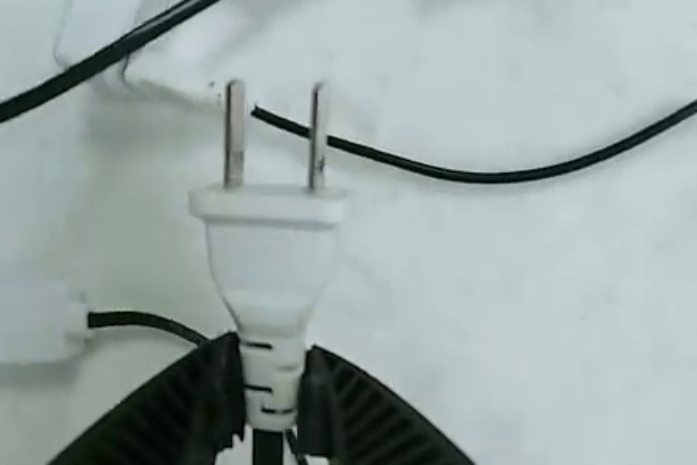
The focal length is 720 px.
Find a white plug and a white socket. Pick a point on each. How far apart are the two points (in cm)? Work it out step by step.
White plug: pixel (266, 236), depth ≈ 11.9 cm
White socket: pixel (7, 323), depth ≈ 25.6 cm
Offset across the image ≈ 10.0 cm
Depth offset = 25.6 − 11.9 = 13.7 cm
Distance = √(offset across the image² + depth offset²) = √(10.0² + 13.7²) = 17.0 cm
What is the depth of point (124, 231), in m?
0.26
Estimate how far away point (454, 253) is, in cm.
20.9
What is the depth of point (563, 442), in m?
0.20
